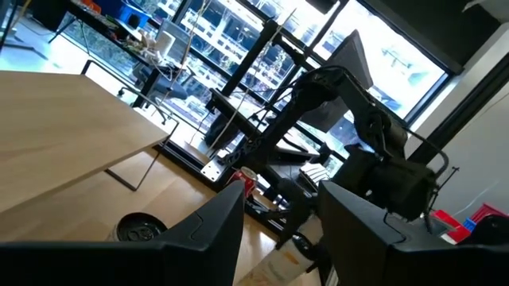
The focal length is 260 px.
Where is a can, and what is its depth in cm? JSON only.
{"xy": [138, 227], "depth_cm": 25.4}
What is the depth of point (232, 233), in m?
0.081
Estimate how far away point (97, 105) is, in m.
0.419
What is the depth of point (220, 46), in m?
3.375
